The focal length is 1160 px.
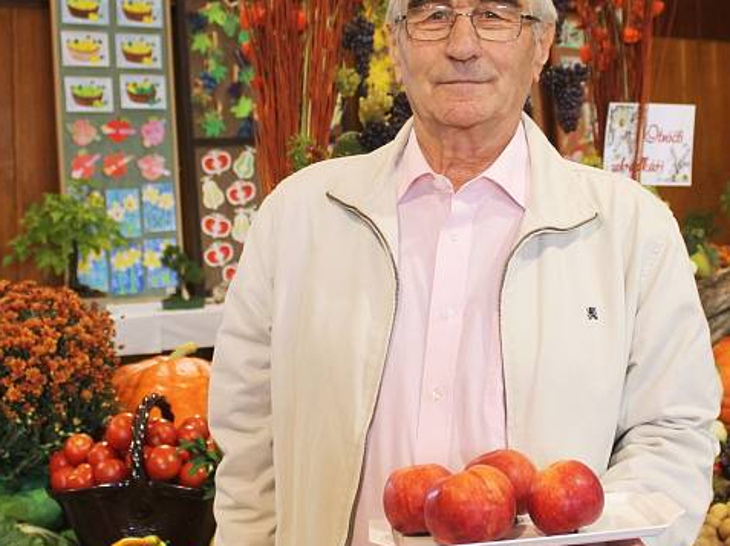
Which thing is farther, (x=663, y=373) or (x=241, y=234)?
(x=241, y=234)

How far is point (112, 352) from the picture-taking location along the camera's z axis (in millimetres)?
2610

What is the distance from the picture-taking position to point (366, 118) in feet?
8.75

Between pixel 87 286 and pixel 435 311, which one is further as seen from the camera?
pixel 87 286

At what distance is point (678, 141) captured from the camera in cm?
290

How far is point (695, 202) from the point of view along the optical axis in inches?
378

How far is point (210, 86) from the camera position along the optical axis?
6903 millimetres

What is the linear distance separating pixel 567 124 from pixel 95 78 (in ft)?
14.5

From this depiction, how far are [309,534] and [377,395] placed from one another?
0.19m

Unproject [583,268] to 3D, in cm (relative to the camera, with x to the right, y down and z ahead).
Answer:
(28, -1, 147)

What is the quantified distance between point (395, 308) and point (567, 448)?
0.91ft

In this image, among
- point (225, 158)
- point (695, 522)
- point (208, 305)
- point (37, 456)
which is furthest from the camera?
point (225, 158)

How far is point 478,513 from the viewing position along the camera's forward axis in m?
1.24

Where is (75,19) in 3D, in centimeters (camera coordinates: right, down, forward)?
(-167, -147, 676)

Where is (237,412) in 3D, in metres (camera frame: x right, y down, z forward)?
(-0.17, 0.19, 1.61)

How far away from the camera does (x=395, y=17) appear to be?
5.03 feet

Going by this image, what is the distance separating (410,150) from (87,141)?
5432 millimetres

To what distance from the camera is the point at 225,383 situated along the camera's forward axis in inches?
63.5

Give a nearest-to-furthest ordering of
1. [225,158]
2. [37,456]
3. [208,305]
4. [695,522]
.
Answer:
[695,522], [37,456], [208,305], [225,158]

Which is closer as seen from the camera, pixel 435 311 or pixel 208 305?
pixel 435 311

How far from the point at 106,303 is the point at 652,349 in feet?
16.0

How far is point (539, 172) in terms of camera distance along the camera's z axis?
1.53 metres

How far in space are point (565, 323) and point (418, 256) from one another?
0.22 m
